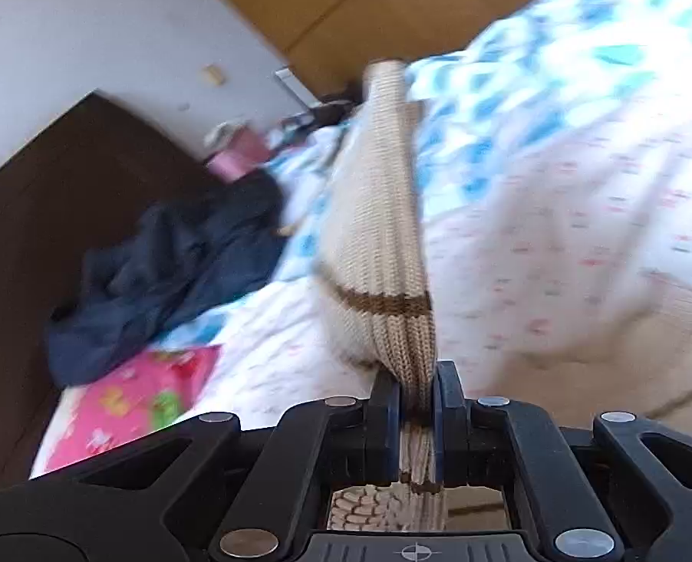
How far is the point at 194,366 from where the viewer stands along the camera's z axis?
2.804 feet

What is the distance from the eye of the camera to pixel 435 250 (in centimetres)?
60.0

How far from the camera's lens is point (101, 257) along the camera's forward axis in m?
1.084

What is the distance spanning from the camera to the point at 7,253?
3.563 ft

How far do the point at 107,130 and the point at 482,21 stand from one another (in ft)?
4.693

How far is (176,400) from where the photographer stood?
796mm

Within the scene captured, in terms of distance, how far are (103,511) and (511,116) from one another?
67.5cm

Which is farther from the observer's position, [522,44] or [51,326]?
[51,326]

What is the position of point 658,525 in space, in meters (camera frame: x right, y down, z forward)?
(0.038, 0.032, 0.059)

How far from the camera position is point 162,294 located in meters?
0.896

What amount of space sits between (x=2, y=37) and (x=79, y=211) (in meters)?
0.665

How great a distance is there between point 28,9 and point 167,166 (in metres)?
0.749

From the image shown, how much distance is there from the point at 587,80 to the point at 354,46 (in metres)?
1.836

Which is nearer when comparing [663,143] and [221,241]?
[663,143]

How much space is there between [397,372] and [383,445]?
1.19 inches

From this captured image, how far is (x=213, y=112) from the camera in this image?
191.9 centimetres

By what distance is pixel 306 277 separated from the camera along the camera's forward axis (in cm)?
78.7

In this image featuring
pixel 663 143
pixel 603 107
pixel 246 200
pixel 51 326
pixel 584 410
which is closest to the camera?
pixel 584 410

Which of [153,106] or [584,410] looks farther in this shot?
[153,106]

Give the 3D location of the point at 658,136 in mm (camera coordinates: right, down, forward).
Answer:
(240, -110, 385)

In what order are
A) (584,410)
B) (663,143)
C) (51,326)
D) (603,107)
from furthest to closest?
(51,326) > (603,107) > (663,143) > (584,410)

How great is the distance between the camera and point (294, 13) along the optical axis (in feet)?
7.157

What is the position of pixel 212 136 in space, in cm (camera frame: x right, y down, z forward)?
(-38.9, -40.6, 157.2)
